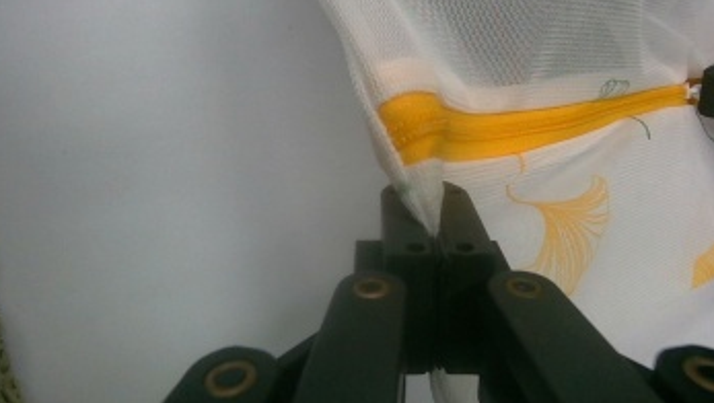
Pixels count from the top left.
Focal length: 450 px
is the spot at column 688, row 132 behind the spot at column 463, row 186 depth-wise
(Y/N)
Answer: Y.
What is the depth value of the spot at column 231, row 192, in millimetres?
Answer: 157
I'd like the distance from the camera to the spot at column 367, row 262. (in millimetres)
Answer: 91
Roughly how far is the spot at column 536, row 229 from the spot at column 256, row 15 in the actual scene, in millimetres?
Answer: 140
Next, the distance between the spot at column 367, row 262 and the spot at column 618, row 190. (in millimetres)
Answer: 168
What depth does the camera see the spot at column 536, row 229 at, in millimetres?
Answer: 185
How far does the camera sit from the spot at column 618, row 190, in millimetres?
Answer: 205
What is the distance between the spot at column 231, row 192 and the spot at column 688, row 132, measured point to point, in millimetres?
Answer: 232
